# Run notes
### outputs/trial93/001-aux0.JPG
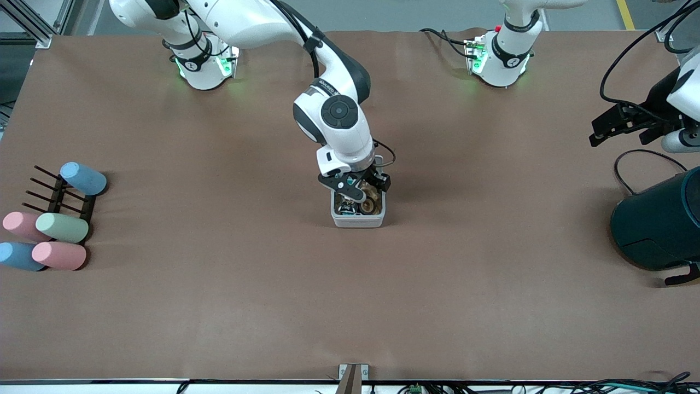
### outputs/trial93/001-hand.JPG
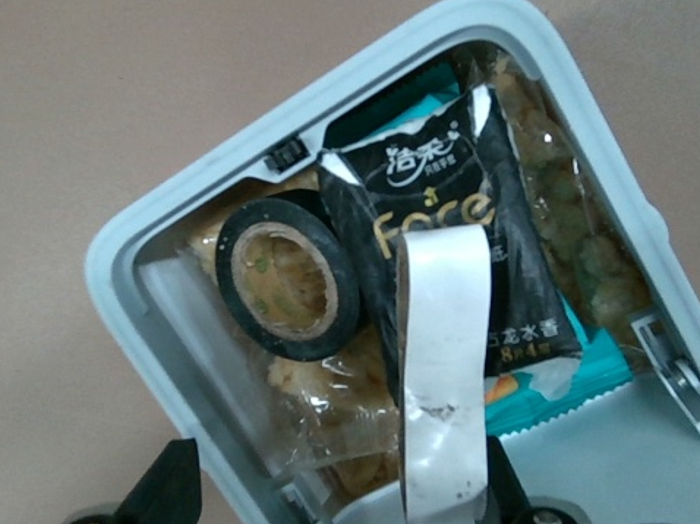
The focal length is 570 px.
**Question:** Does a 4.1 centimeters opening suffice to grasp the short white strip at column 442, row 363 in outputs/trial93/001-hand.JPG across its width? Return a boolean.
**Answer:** true

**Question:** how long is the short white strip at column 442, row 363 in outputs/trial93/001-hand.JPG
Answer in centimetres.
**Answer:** 6.8 centimeters

